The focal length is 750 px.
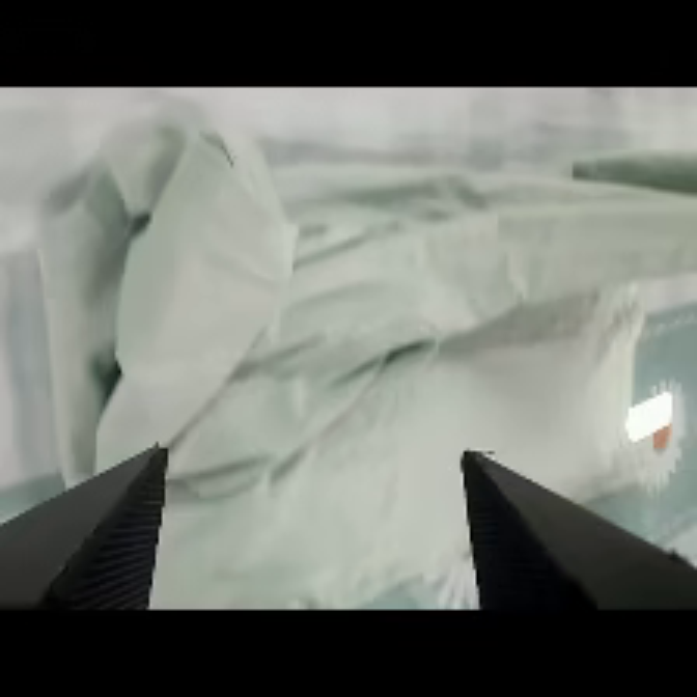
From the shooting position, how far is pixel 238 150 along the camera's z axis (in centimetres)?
37.0

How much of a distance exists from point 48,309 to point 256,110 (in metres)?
0.15

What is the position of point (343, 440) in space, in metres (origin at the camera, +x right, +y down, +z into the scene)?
(0.012, 0.047, 0.440)

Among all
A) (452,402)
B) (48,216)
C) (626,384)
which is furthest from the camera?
(626,384)

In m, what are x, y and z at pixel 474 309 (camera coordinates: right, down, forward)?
(0.103, -0.035, 0.512)

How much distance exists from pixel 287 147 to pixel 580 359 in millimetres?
338

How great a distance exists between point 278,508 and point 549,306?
0.943 ft

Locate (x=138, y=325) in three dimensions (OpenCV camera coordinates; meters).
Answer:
(-0.083, -0.016, 0.333)

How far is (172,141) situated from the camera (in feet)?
1.14

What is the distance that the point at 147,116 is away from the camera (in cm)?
33.7

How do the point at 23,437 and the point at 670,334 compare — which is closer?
the point at 23,437

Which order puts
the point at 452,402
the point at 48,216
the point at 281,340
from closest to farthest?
the point at 48,216 < the point at 281,340 < the point at 452,402

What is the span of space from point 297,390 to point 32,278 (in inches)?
6.16

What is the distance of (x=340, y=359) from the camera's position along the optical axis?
430 mm

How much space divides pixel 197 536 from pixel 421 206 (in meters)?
0.24

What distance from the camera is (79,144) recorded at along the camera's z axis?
0.32 m

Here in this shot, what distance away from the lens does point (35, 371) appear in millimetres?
312

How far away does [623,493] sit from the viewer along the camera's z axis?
69.5 centimetres

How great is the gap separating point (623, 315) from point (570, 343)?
0.297 ft

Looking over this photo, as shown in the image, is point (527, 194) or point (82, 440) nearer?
point (82, 440)

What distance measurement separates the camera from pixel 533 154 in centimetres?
54.9

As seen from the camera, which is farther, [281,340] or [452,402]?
[452,402]

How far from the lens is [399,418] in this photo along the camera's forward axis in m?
0.47
